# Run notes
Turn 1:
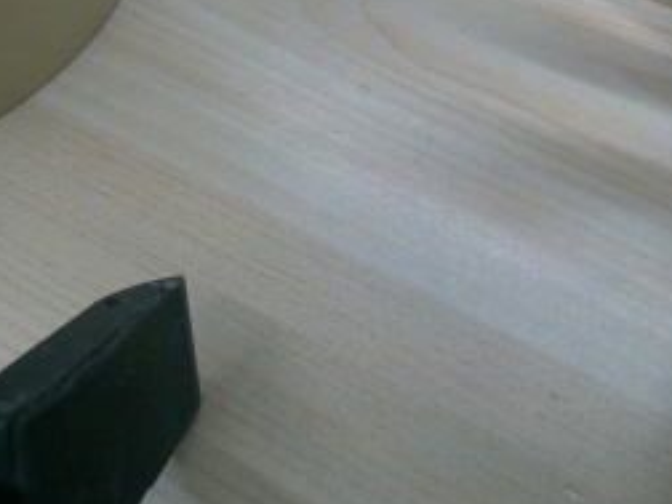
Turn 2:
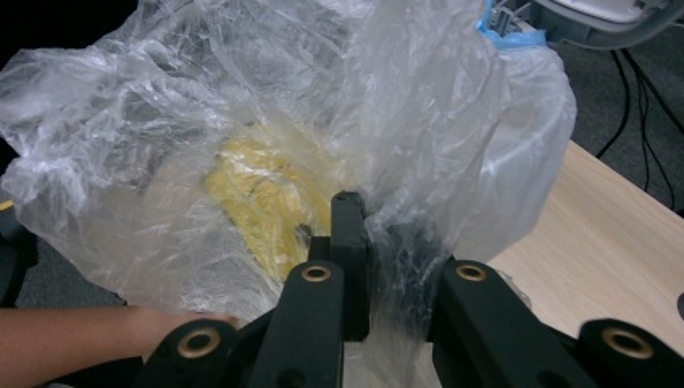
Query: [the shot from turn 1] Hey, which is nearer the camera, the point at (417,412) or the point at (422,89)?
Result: the point at (417,412)
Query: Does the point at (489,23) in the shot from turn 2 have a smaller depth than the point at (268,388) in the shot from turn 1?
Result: nope
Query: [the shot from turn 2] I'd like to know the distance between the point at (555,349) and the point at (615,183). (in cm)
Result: approximately 50.7 centimeters
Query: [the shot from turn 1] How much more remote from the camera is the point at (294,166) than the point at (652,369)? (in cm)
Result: approximately 3.0 centimeters
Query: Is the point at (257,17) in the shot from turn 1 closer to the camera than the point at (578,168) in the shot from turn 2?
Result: yep
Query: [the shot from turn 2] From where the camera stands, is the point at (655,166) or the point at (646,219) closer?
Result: the point at (646,219)
